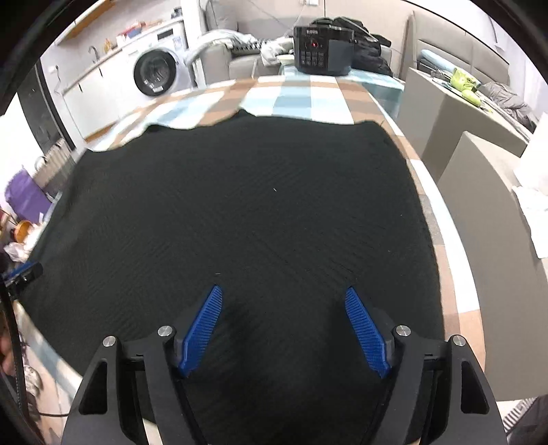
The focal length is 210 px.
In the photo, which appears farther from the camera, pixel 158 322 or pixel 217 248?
pixel 217 248

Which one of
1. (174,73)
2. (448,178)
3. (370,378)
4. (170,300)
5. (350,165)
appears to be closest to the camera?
(370,378)

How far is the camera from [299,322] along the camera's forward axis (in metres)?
0.137

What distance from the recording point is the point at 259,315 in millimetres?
142

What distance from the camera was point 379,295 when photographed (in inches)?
5.55

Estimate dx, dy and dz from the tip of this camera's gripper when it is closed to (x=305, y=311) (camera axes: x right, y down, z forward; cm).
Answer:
(1.5, 1.6, 1.2)

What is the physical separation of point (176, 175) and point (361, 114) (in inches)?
13.81

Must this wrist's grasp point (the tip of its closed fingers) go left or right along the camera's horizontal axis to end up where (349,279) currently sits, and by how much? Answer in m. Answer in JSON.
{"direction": "right", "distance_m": 0.050}

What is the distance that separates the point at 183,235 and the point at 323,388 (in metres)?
0.173

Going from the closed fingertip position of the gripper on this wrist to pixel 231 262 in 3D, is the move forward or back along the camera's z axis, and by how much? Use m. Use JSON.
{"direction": "forward", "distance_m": 0.037}

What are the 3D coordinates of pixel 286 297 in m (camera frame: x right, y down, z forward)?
(0.003, 0.044, 0.148)

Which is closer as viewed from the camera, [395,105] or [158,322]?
[158,322]

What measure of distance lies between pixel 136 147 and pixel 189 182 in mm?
194

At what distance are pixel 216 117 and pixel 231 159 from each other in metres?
0.199

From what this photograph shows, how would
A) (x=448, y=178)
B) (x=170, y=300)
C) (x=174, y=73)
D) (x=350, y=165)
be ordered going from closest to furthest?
(x=170, y=300), (x=350, y=165), (x=448, y=178), (x=174, y=73)

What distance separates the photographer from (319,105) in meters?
0.364

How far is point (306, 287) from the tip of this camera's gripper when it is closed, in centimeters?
2.8

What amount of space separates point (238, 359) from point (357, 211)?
6.29 inches

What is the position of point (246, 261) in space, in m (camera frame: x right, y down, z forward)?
(-0.029, 0.019, 0.166)

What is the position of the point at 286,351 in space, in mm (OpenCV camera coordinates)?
(3, 77, 127)

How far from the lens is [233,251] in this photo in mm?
172

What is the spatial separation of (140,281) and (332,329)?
0.549 ft

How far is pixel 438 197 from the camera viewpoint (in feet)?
0.706

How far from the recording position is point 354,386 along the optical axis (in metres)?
0.108

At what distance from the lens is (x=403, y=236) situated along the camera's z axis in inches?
6.50

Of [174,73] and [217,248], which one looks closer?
[217,248]

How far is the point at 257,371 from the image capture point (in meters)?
0.119
